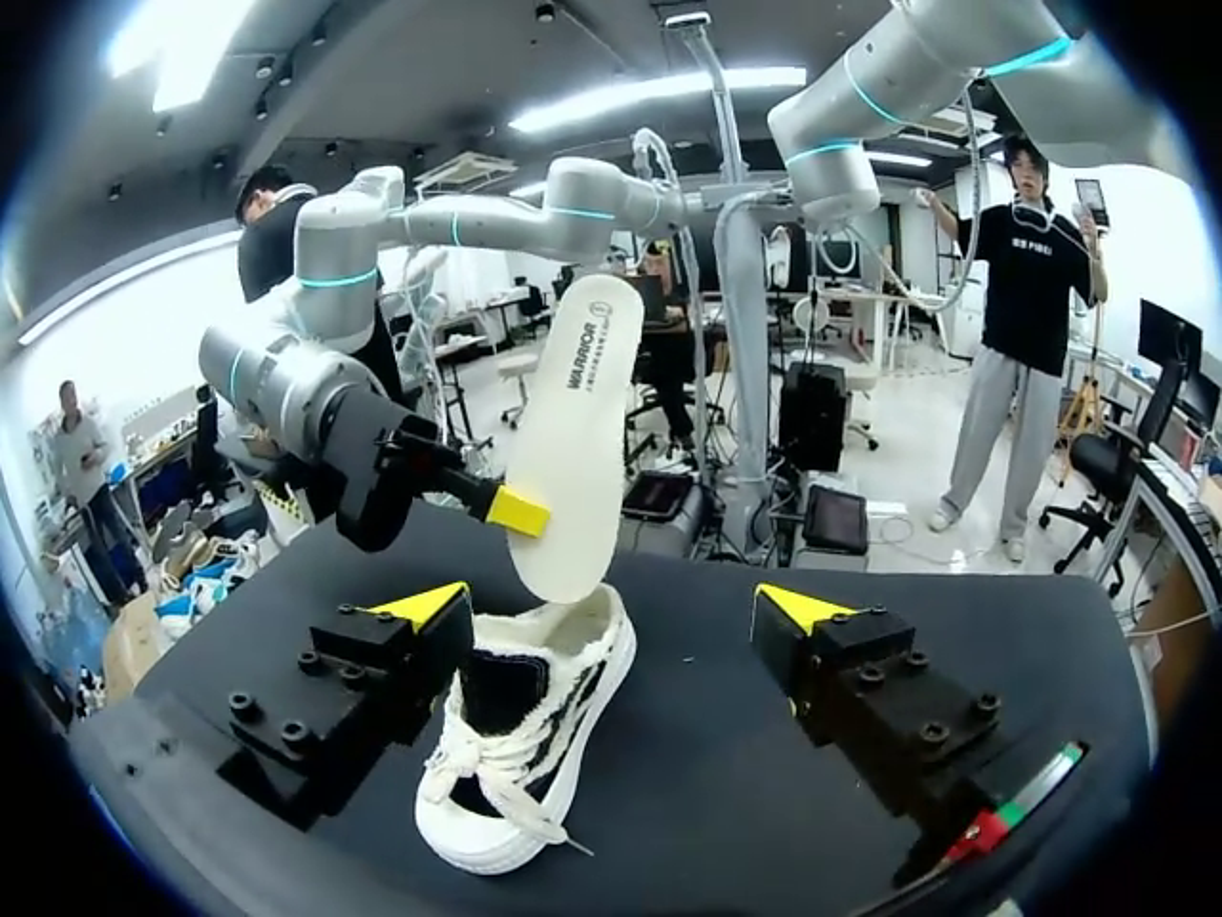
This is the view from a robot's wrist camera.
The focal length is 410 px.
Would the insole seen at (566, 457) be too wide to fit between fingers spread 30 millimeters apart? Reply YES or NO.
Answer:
YES.
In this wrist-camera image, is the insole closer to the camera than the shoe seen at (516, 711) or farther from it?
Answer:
farther
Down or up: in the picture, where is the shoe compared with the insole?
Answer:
down
